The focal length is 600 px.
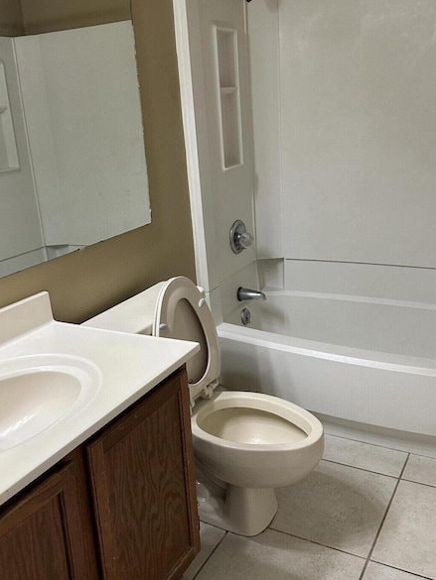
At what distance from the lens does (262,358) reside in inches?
101

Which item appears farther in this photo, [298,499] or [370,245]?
[370,245]

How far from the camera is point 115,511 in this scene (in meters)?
1.42

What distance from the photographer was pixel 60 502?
49.2 inches

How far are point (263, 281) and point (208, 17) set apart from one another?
1412 millimetres

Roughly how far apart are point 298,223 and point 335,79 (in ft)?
2.46

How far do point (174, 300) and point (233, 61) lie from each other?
1387mm

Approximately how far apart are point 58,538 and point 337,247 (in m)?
2.20

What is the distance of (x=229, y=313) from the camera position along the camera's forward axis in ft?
9.54

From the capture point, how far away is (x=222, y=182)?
2.77m

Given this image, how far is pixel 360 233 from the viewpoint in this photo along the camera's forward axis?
303 centimetres

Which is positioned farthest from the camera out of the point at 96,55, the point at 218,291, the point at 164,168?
the point at 218,291

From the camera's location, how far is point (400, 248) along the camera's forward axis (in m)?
2.96

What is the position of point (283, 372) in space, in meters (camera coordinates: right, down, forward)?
(0.27, 0.34, 2.53)

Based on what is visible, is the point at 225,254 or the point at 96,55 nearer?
the point at 96,55

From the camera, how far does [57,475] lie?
1223 millimetres

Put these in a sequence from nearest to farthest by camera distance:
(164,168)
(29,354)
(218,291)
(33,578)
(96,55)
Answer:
(33,578) < (29,354) < (96,55) < (164,168) < (218,291)

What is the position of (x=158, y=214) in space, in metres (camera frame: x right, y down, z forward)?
(-0.24, -0.30, 2.37)

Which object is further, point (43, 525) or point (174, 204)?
point (174, 204)

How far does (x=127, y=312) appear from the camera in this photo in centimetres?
206

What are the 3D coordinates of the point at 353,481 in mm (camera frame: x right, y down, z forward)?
(512, 723, 2338)

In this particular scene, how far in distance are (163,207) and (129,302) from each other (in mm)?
469

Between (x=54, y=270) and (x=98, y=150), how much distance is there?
46 cm
